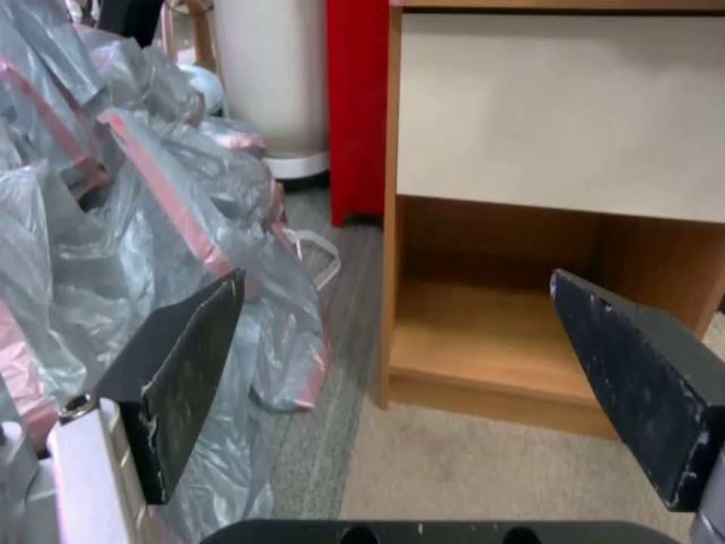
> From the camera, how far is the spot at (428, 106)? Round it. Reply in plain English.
Maybe 38 centimeters.
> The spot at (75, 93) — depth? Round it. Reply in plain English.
It's about 66 centimeters away.
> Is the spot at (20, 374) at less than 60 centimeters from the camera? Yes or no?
Yes
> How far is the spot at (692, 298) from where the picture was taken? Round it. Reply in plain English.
44 centimeters, roughly.
